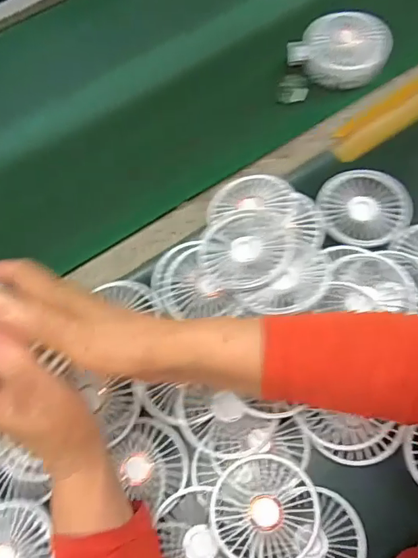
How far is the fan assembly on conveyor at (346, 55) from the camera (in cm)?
57.4
